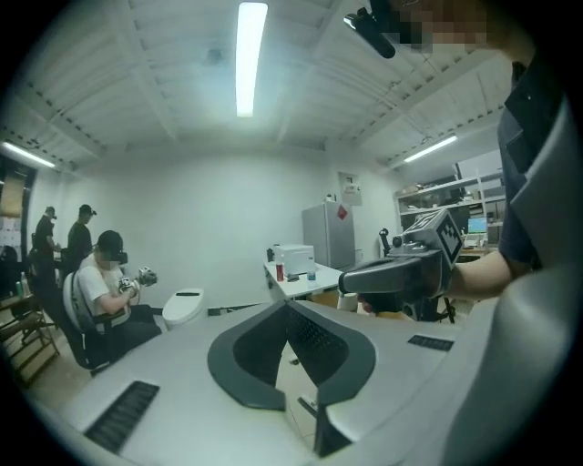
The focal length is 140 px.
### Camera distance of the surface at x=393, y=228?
9.4 ft

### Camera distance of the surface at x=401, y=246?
0.6 ft

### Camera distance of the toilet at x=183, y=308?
3.5 ft

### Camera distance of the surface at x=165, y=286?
5.0 ft

